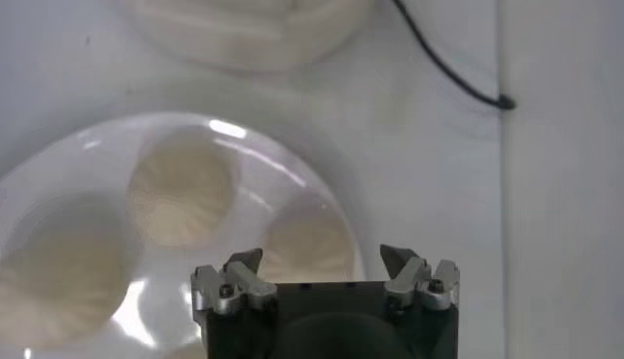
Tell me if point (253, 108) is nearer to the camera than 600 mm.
yep
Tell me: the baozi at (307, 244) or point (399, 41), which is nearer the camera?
the baozi at (307, 244)
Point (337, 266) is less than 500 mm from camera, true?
yep
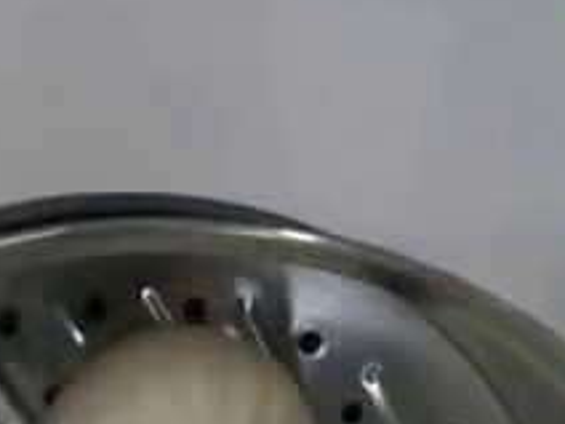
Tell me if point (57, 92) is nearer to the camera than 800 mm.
yep
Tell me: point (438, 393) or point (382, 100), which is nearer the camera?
point (438, 393)
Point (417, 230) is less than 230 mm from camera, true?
nope
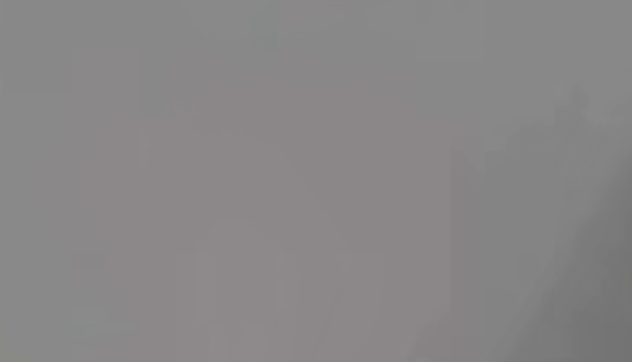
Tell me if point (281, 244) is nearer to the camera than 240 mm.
nope
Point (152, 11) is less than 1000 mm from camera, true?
yep
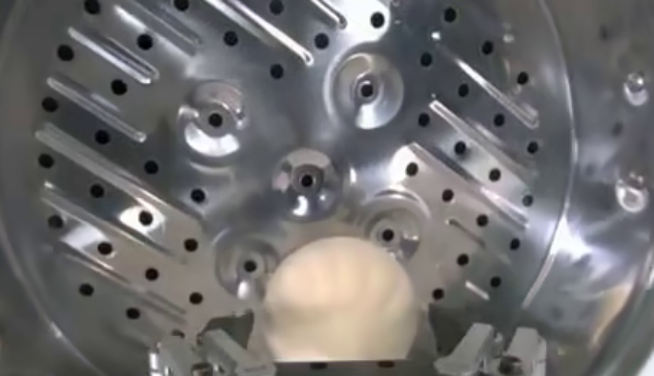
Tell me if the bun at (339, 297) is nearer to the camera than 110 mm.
nope
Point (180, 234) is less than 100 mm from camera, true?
nope
